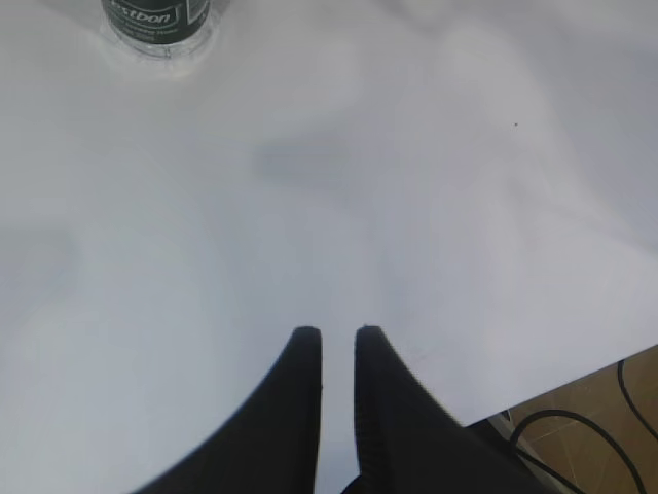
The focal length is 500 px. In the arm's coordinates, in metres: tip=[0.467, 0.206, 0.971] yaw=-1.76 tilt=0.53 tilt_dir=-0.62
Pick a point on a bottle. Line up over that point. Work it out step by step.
Bottle: at (160, 28)
Going straight down, the gripper lands at: (258, 315)
Gap right in the picture: about -0.060 m
Gap up in the picture: about 0.154 m
Picture right, in the arm's axes = (cos(yaw), sin(yaw)) = (cos(-1.76), sin(-1.76)) = (-0.188, -0.982)
Picture up, in the arm's axes = (-sin(yaw), cos(yaw)) = (0.982, -0.188)
Move = gap right * picture right + gap up * picture up = -0.060 * (-0.188, -0.982) + 0.154 * (0.982, -0.188) = (0.163, 0.030) m
Goal = tip + move = (0.467, 0.206) + (0.163, 0.030) = (0.630, 0.236) m
Length of the move = sqrt(0.163^2 + 0.030^2) = 0.166 m
Lined up to begin with (within 0.02 m)? 0.166 >= 0.02, so no
